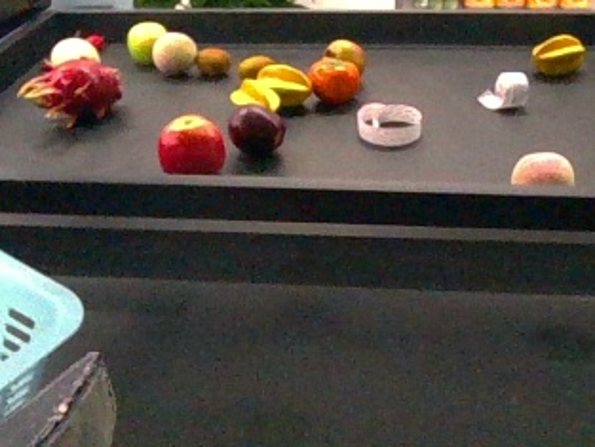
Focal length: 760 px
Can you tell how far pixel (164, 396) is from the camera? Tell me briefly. Around 0.72 m.
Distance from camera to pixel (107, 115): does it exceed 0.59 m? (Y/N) Y
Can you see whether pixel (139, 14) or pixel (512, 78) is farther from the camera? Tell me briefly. Pixel (139, 14), I'd say.
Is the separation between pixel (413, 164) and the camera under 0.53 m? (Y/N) N
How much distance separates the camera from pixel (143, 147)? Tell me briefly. About 1.18 m.
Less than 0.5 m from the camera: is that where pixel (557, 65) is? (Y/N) N
